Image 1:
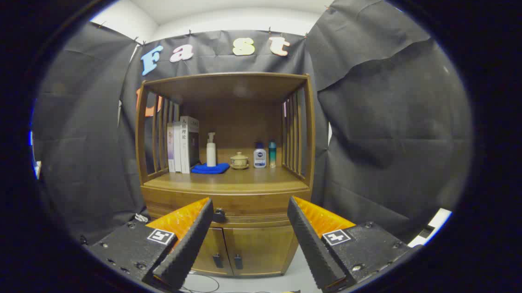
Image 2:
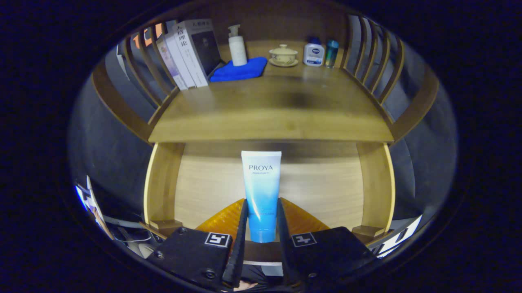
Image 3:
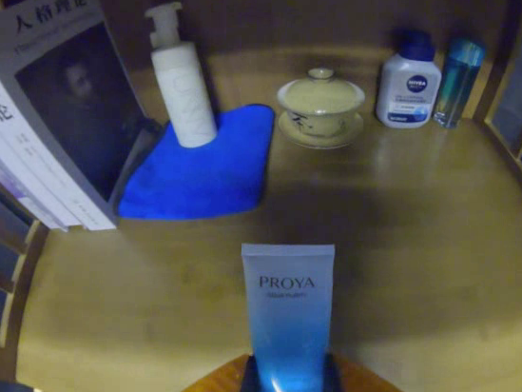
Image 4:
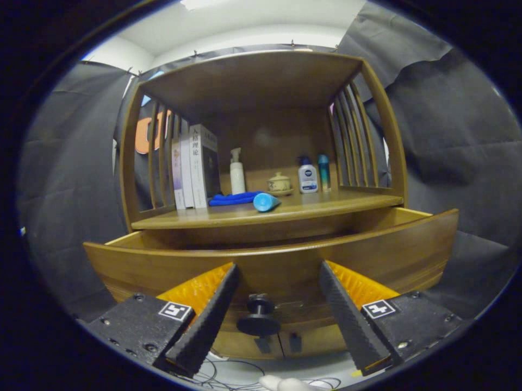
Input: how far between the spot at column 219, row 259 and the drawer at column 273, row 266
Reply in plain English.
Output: A straight line from the spot at column 219, row 259 to the drawer at column 273, row 266 would be 4.7 centimetres long.
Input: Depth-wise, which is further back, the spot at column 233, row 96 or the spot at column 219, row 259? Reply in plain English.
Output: Between the spot at column 233, row 96 and the spot at column 219, row 259, the more distant from the lens is the spot at column 233, row 96.
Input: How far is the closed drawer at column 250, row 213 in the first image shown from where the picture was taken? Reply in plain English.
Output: The closed drawer at column 250, row 213 in the first image shown has a depth from the camera of 40.0 centimetres.
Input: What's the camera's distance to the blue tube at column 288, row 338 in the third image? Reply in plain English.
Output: The blue tube at column 288, row 338 in the third image has a depth from the camera of 11.5 centimetres.
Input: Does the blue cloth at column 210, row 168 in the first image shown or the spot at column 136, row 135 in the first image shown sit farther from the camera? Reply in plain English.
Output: Of the pair the blue cloth at column 210, row 168 in the first image shown and the spot at column 136, row 135 in the first image shown, the one farther out is the blue cloth at column 210, row 168 in the first image shown.
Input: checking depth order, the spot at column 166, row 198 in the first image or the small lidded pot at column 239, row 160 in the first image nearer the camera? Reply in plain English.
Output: In the depth comparison of the spot at column 166, row 198 in the first image and the small lidded pot at column 239, row 160 in the first image, the closer one is the spot at column 166, row 198 in the first image.
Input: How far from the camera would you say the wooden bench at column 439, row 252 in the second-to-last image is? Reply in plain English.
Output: Looking through the camera, the wooden bench at column 439, row 252 in the second-to-last image is about 19.7 centimetres away.
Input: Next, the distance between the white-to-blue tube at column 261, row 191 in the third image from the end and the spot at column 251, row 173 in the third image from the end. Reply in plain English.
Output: The straight-line distance between the white-to-blue tube at column 261, row 191 in the third image from the end and the spot at column 251, row 173 in the third image from the end is 2.2 centimetres.
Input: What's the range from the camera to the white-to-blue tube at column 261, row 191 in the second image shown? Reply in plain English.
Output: The camera depth at the white-to-blue tube at column 261, row 191 in the second image shown is 11.7 centimetres.
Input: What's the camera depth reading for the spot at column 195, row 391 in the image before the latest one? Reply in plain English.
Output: Measured from the camera, the spot at column 195, row 391 in the image before the latest one is 9.2 centimetres away.
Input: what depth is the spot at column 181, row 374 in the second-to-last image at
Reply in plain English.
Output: The distance from the camera to the spot at column 181, row 374 in the second-to-last image is 16.3 centimetres.
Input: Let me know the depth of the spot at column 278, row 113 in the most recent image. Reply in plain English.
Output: By my estimate, the spot at column 278, row 113 in the most recent image is 62.2 centimetres from the camera.
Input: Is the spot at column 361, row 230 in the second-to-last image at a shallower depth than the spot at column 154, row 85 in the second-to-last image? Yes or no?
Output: Yes.
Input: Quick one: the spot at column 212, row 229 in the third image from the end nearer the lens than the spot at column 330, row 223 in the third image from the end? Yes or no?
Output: Yes.
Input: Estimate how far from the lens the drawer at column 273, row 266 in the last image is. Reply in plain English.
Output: The image puts the drawer at column 273, row 266 in the last image at a depth of 13.7 centimetres.
